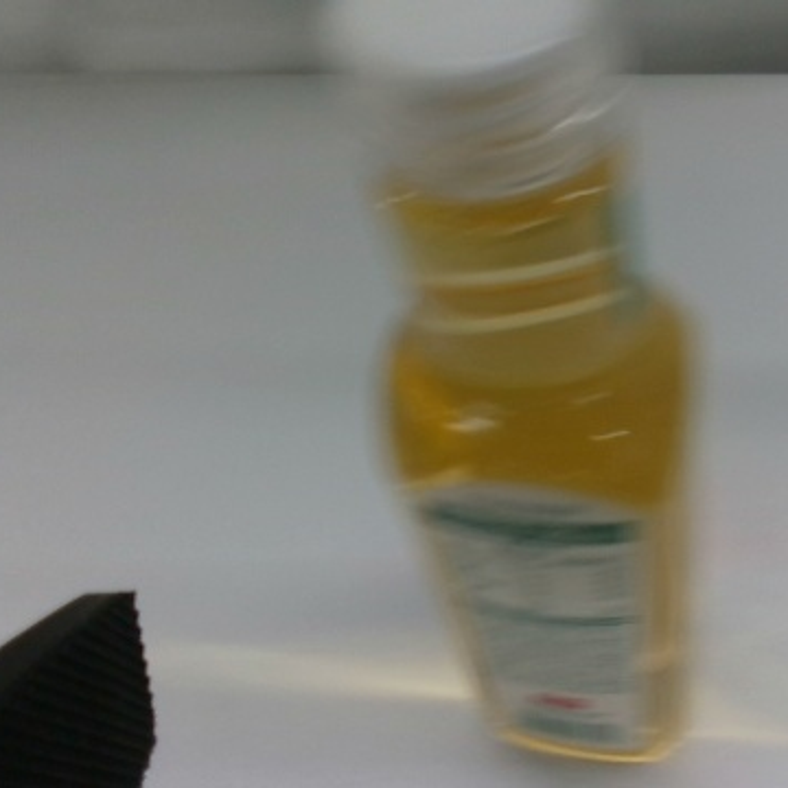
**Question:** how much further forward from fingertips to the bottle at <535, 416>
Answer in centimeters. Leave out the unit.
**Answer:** 5.3

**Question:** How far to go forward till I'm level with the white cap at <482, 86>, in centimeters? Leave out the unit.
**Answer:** 3.2

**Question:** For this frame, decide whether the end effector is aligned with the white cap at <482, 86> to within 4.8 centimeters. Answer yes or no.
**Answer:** No

